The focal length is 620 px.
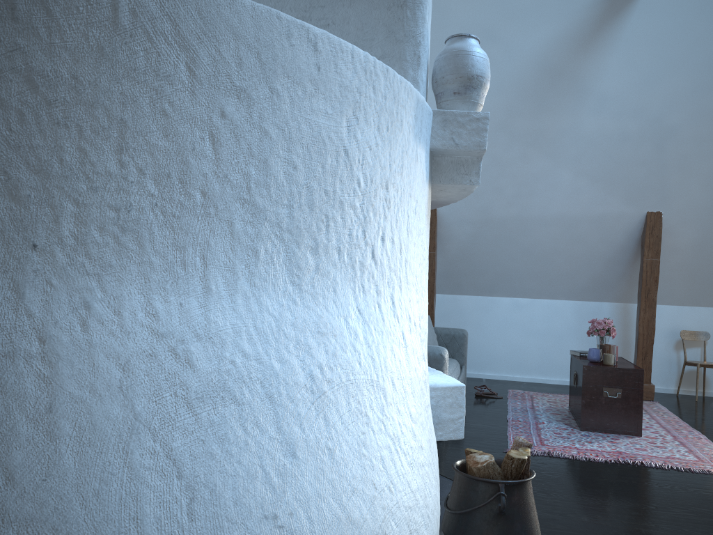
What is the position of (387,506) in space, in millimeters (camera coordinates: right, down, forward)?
(64, 489, 1266)

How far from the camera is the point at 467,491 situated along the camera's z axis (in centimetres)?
234

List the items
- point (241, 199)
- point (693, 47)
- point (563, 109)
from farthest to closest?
point (563, 109) → point (693, 47) → point (241, 199)

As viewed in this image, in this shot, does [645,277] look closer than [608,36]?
No

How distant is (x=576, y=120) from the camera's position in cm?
567

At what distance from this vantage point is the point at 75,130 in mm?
1109

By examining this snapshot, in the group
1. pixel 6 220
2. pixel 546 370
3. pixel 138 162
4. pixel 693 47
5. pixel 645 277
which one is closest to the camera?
pixel 6 220

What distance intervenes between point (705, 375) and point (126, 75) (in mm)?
6944

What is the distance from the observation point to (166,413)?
104cm

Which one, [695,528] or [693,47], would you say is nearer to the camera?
[695,528]

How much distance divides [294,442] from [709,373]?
6741 millimetres

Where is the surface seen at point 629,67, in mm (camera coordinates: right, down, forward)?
(2339, -1708, 5285)

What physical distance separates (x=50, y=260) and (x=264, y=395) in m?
0.45

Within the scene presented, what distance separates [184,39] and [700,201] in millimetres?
5934

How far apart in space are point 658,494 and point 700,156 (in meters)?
3.64

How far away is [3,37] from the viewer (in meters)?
1.06

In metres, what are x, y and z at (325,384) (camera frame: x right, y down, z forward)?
(-0.07, 0.24, 1.30)

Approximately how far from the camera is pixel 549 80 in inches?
216

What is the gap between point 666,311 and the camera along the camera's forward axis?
6.73 metres

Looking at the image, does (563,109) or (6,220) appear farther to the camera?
(563,109)

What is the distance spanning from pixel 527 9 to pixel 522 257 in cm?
261

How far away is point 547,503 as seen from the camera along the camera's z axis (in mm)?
2970

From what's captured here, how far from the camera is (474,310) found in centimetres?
722
